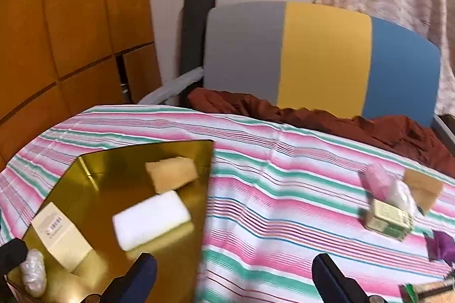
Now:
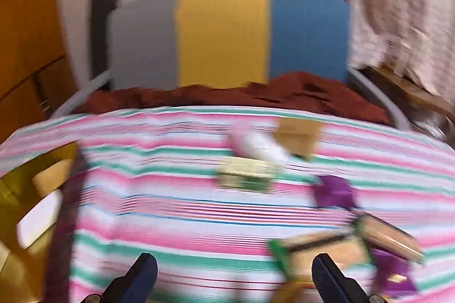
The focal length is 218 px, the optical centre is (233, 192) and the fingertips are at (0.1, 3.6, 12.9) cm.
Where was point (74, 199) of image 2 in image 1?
[205, 207]
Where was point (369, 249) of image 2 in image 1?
out of view
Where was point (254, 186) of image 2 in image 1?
[392, 232]
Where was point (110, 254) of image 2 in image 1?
[259, 282]
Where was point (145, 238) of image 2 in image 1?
[300, 270]
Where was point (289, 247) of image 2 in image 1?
[420, 293]
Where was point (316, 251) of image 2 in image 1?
[433, 298]
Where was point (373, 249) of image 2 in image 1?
out of view
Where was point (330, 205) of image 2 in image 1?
[439, 258]
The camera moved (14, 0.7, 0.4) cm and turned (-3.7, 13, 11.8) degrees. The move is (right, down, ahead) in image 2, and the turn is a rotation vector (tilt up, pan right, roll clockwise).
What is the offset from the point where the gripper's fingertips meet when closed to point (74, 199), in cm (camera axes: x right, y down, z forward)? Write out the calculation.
Same point in image 1: (205, 207)
Lens distortion: too large to triangulate
Depth ≈ 24.3 cm
Right of the camera ≈ -22.3 cm
Down from the camera ≈ 1.0 cm
Offset = (right, down, depth) − fingertips = (-22.3, 1.0, 24.3) − (0.1, 3.6, 12.9) = (-22.4, -2.6, 11.4) cm
Between the fingers? no
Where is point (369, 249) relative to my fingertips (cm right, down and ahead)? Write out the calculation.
Same point in image 1: out of view, so can't triangulate
Depth ≈ 21.3 cm
Right of the camera ≈ 15.9 cm
Down from the camera ≈ 6.6 cm
Offset = (right, down, depth) − fingertips = (15.9, 6.6, 21.3) − (0.1, 3.6, 12.9) = (15.8, 3.0, 8.4) cm
Between the fingers? no
